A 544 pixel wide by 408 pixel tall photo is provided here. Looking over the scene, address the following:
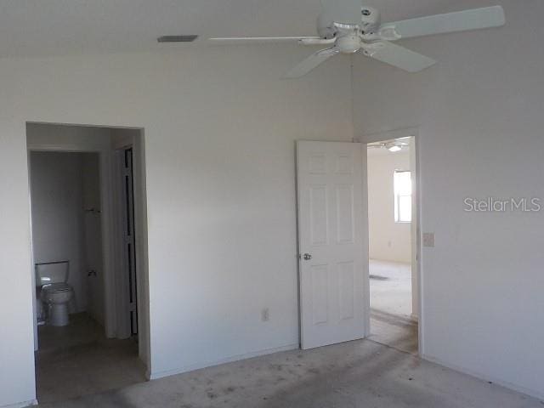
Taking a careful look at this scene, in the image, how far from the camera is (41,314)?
5.46 metres

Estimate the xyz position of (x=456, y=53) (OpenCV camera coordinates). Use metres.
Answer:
(1.46, -1.19, 3.70)

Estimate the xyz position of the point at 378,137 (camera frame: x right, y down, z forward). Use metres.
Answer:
(1.02, -0.64, 4.46)

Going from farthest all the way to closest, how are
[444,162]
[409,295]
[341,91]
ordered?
[409,295] → [341,91] → [444,162]

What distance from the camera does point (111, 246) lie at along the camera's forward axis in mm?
4840

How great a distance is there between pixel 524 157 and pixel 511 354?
1.44 meters

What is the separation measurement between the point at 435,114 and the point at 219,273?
2.26 meters

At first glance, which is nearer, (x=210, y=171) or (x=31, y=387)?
(x=31, y=387)

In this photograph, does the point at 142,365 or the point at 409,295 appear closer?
the point at 142,365

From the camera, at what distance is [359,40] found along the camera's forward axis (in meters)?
2.13

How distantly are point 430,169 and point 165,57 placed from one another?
2.38m

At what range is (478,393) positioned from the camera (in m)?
3.34

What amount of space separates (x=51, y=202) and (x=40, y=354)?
207 centimetres

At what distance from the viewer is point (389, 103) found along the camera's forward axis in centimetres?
432

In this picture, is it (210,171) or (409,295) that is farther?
(409,295)

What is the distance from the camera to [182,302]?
3812mm

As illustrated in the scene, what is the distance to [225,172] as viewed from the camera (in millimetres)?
4004

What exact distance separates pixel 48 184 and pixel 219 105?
2973mm

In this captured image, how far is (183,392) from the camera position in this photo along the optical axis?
11.3 ft

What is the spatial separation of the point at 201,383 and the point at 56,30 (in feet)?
8.70

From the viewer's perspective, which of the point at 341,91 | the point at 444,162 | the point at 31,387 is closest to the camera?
the point at 31,387

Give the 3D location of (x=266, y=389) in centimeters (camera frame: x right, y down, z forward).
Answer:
(-4, 139, 349)

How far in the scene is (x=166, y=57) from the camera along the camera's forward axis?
373cm
